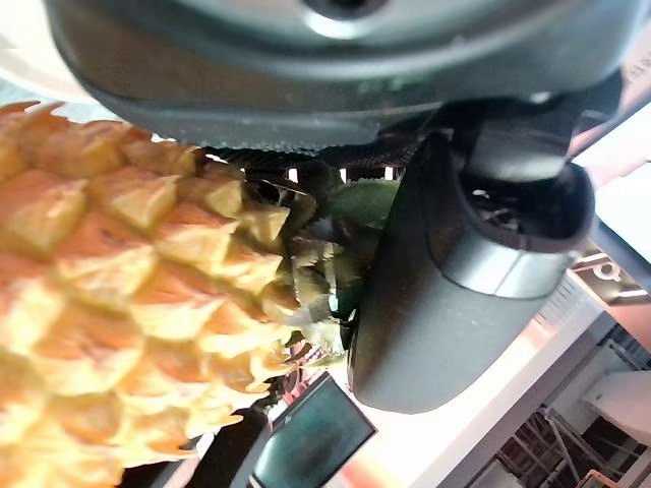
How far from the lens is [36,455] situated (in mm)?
80

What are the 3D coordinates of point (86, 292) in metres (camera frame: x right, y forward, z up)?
(-0.066, 0.081, -0.009)

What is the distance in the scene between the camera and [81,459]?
8.7 cm

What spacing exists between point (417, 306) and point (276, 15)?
5.8 cm

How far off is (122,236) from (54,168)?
0.028 meters

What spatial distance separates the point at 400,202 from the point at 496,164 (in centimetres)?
2.2

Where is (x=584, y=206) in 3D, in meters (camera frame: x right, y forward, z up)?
(0.049, 0.061, 0.010)

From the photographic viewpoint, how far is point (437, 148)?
0.198 ft

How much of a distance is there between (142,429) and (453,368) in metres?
0.090

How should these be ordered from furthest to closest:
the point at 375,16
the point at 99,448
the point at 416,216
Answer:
the point at 99,448, the point at 416,216, the point at 375,16

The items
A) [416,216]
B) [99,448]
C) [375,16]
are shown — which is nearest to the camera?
[375,16]

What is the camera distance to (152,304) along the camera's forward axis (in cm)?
8.8

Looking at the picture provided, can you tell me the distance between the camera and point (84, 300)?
0.271 feet

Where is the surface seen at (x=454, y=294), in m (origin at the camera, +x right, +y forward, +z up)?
(0.023, 0.063, -0.007)

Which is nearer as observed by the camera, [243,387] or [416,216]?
[416,216]

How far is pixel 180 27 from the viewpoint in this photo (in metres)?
0.042

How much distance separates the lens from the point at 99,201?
0.083 meters

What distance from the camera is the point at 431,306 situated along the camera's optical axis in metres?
0.068

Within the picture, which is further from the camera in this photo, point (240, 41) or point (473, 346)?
point (473, 346)

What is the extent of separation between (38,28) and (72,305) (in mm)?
256

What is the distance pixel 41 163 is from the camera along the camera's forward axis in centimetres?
8.3

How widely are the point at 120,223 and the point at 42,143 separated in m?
0.034

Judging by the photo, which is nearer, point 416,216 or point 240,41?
point 240,41
